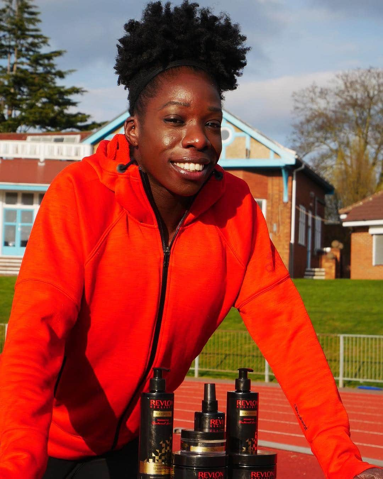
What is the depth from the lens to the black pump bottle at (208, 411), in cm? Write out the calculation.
Edges: (211, 383), (209, 432)
Actual size across the line of sight ≈ 16.3 cm
Size in pixels = √((211 − 209)² + (432 − 383)²) = 49 px
Focal length ≈ 720 px
Depth = focal length × actual size ÷ size in pixels = 720 × 16.3 ÷ 49 = 239.5 cm
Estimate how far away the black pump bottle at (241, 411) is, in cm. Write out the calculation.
Edges: (241, 368), (241, 453)
Actual size across the line of sight ≈ 29.2 cm
Size in pixels = 453 − 368 = 85 px
Depth = focal length × actual size ÷ size in pixels = 720 × 29.2 ÷ 85 = 247.3 cm
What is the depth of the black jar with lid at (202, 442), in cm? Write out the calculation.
Edges: (180, 440), (225, 444)
Actual size across the line of sight ≈ 14.3 cm
Size in pixels = √((225 − 180)² + (444 − 440)²) = 45 px
Depth = focal length × actual size ÷ size in pixels = 720 × 14.3 ÷ 45 = 228.8 cm
